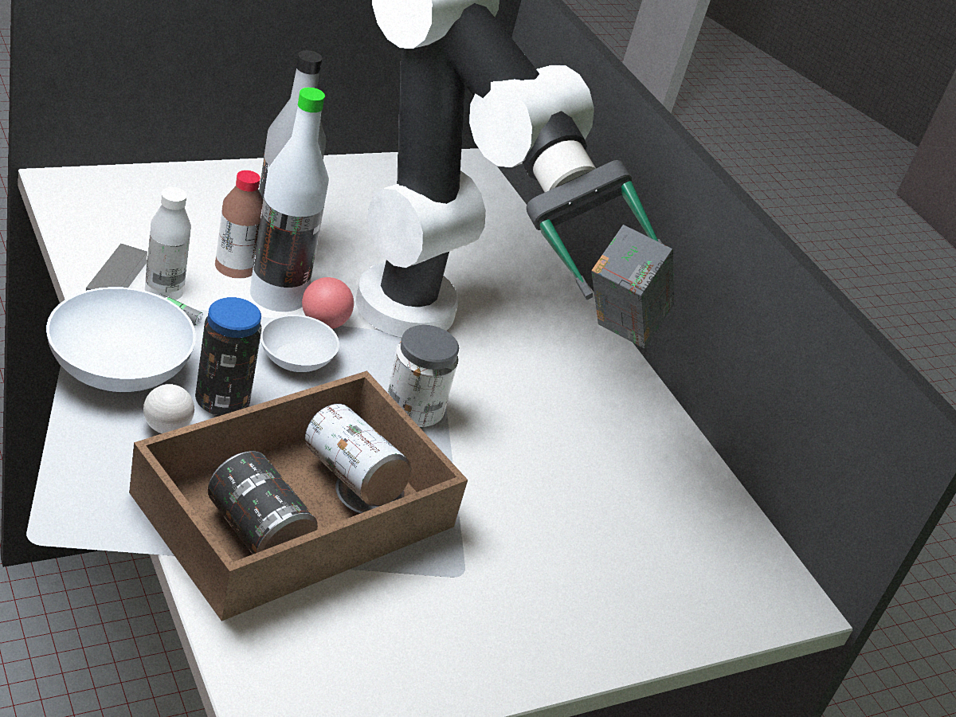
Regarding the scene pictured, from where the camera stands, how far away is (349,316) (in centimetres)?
180.1

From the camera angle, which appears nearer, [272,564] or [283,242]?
[272,564]

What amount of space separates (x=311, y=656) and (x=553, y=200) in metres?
0.584

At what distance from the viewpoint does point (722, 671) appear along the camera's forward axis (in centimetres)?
153.7

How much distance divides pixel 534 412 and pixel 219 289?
44.2cm

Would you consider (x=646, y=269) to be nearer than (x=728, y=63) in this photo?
Yes

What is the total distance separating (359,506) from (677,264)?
55.2cm

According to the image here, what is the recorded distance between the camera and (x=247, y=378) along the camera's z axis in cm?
162.0

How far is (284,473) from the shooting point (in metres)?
1.593

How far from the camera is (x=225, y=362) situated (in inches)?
62.59

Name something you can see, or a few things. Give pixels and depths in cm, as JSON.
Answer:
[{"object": "can", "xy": [358, 455], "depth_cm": 152.6}, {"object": "ball", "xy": [328, 301], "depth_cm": 177.3}]

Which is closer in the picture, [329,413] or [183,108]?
[329,413]

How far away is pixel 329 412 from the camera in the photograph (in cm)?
158.0

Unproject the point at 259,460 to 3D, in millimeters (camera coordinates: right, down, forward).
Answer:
(-233, 109, 1497)

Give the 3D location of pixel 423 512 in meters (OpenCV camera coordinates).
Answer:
(-0.059, 0.168, 1.530)

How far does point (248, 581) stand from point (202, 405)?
306mm

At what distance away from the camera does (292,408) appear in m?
1.594

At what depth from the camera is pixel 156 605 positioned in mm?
2443
